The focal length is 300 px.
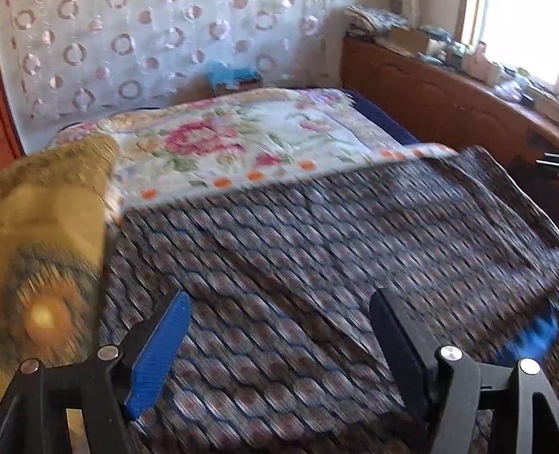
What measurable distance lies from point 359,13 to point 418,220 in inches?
74.50

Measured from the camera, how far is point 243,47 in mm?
1626

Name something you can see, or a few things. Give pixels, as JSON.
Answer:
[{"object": "yellow-green patterned cloth", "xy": [21, 271]}]

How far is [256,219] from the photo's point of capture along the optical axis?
264 mm

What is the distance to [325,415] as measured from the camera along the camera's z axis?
0.492 ft

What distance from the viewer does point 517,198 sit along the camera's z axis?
1.024 feet

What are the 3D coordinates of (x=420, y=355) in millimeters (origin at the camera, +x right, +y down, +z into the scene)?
(39, 35, 70)

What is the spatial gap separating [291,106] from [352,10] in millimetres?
1109

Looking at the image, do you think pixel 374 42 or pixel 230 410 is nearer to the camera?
pixel 230 410

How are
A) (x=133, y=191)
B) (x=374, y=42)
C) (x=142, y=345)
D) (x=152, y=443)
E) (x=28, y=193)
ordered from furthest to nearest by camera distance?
(x=374, y=42) → (x=133, y=191) → (x=28, y=193) → (x=152, y=443) → (x=142, y=345)

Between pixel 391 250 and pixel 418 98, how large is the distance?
1.520 m

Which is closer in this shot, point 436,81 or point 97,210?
point 97,210

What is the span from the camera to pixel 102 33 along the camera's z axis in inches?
47.36

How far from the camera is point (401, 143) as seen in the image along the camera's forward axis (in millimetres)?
1004

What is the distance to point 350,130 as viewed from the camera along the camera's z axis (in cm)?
105.2

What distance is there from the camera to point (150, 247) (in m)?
0.221

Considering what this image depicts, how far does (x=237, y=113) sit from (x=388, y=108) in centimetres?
104.3

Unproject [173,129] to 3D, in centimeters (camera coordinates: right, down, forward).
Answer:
(-38.6, -35.1, 98.8)
